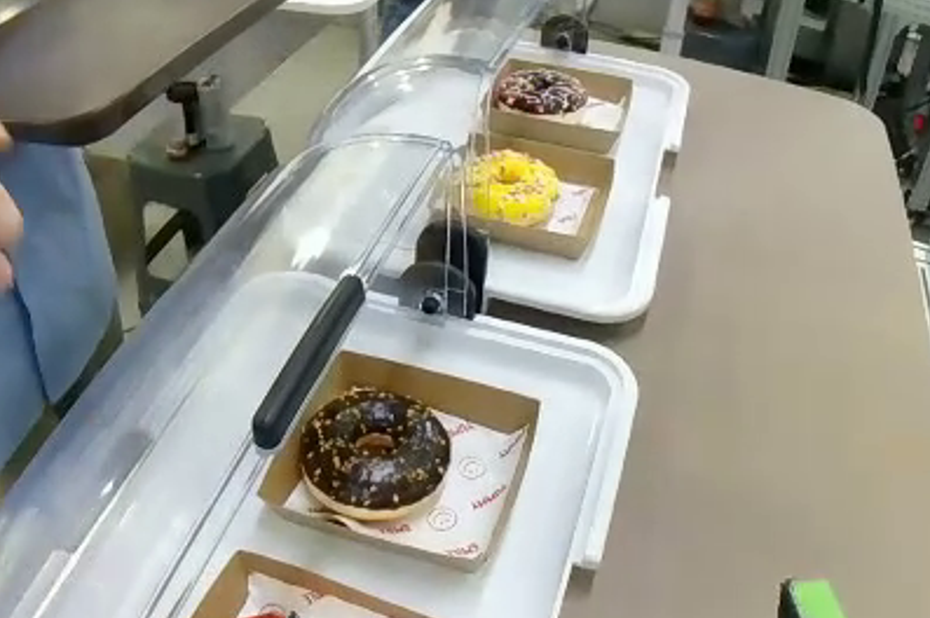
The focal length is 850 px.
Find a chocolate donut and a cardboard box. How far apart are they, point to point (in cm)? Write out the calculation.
Chocolate donut: at (375, 450), depth ≈ 51.8 cm
Cardboard box: at (502, 410), depth ≈ 55.7 cm
Gap across the image ≈ 8.2 cm
Depth gap = 55.7 − 51.8 = 3.9 cm
Total distance = √(gap across the image² + depth gap²) = √(8.2² + 3.9²) = 9.1 cm
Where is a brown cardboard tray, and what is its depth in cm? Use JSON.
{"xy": [221, 605], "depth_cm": 44.3}
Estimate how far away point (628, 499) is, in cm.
54.0
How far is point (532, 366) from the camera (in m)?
0.597
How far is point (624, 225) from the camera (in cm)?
73.5
